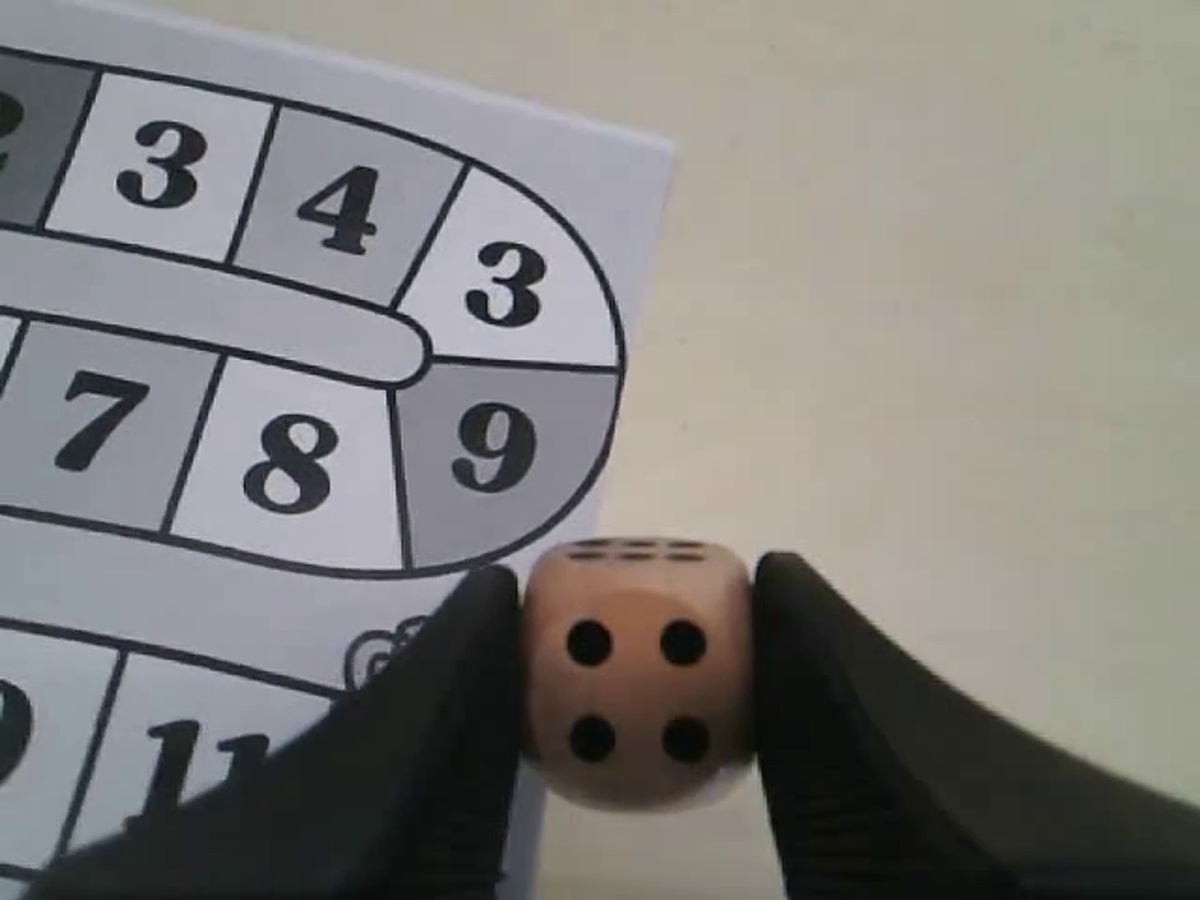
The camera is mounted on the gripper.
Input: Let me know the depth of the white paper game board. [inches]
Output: About 9 in.
